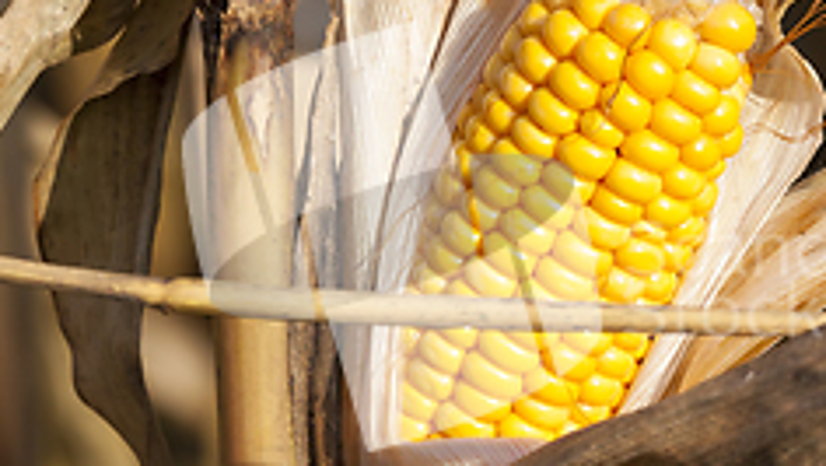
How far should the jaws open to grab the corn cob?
around 52 millimetres
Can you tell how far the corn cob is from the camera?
around 324 millimetres
